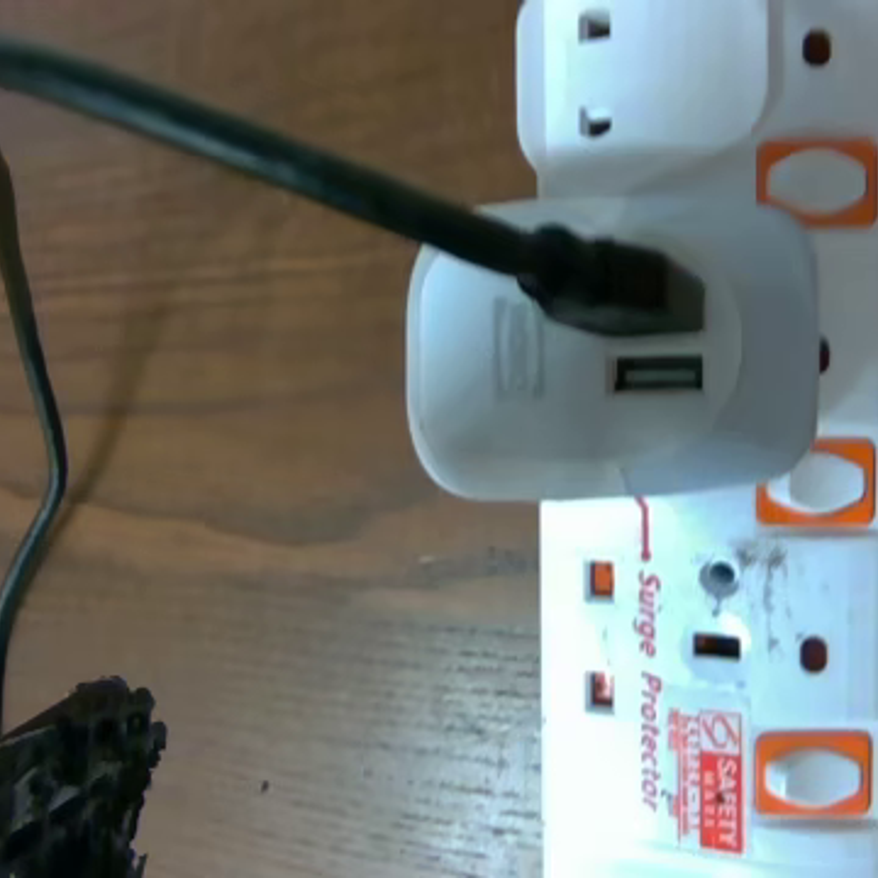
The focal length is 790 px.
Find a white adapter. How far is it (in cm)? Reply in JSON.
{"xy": [562, 413], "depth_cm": 12.4}
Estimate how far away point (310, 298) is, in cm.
20.8
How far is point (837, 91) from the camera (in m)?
0.141
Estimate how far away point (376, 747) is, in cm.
20.5
